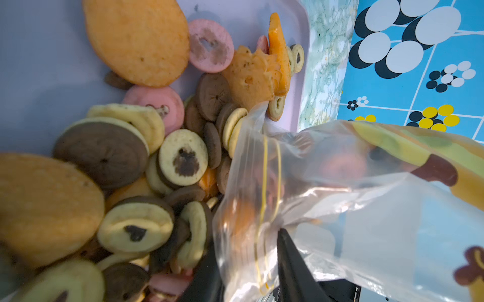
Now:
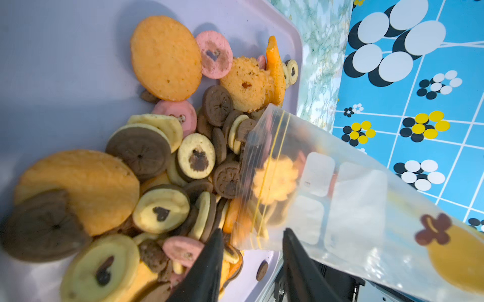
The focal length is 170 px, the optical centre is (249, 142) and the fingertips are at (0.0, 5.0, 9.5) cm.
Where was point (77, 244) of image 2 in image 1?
[10, 283]
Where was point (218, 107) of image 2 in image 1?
[213, 98]
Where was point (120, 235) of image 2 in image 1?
[78, 261]
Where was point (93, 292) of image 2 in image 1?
out of view
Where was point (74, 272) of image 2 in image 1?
out of view
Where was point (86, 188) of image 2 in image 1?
[22, 206]
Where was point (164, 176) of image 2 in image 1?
[142, 182]
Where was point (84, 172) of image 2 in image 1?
[18, 184]
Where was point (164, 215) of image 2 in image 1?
[140, 235]
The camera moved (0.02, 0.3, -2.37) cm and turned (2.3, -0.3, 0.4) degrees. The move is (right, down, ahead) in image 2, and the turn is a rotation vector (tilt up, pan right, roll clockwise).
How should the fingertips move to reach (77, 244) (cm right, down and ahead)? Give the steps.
Same point in image 1: (10, 283)
Lens distortion: small, but non-square pixels can throw off triangulation
Depth by eye ≈ 8.2 cm
Right of the camera ≈ -8.3 cm
Down from the camera ≈ 4.6 cm
Offset = (right, down, depth) − fingertips = (-8.3, 4.6, 8.2) − (0.0, 5.0, 9.5) = (-8.3, -0.4, -1.3) cm
If I closed now, would that point be between the fingertips? no
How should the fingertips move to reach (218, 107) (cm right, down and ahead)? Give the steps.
Same point in image 1: (213, 98)
Lens distortion: small
Without the rotation = (213, 98) rotated by (-2.3, 0.3, -0.4) degrees = (214, 105)
Parallax in x = 214 − 218 = -4 px, too small to triangulate
Depth by eye ≈ 13.6 cm
Right of the camera ≈ -2.5 cm
Down from the camera ≈ -2.6 cm
Offset = (right, down, depth) − fingertips = (-2.5, -2.6, 13.6) − (0.0, 5.0, 9.5) = (-2.5, -7.6, 4.1) cm
If I closed now, would that point be between the fingertips? no
